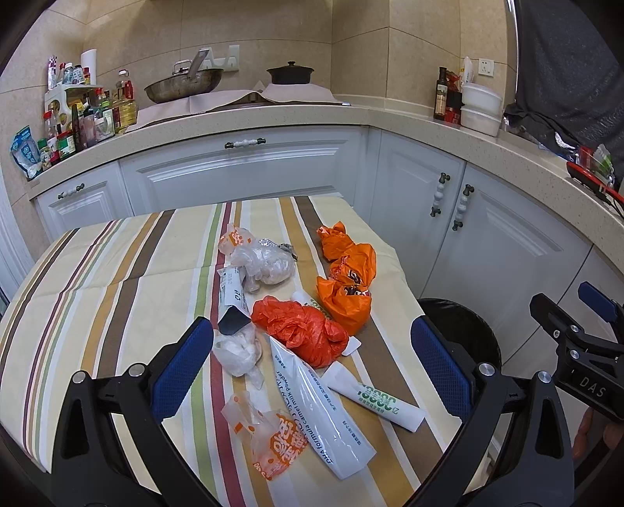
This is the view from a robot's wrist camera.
Input: How far from the camera would you say pixel x=370, y=167 is?
Output: ~79.0 centimeters
Input: how far away is pixel x=424, y=340 from the camera in this shot
Output: ~9.4 centimeters
Input: Distance from camera to pixel x=421, y=217 minus distance to pixel x=463, y=199: what is it?
Output: ~17.7 centimeters
Input: Find the distance between pixel x=213, y=174 and pixel x=424, y=340.
Output: ~69.4 centimeters
Input: At what distance from the camera does pixel x=213, y=174 appear?
Output: ~63.7 centimeters
Input: Can you tell how far pixel x=188, y=208 is from the camera?
Output: ~45.1 centimeters
Input: Give the 3D distance separating pixel x=188, y=208 and pixel x=370, y=167.
Output: ~60.6 centimeters
Input: Give me the direct distance from pixel x=463, y=199 to pixel x=421, y=217.
Output: ~18.0 centimeters
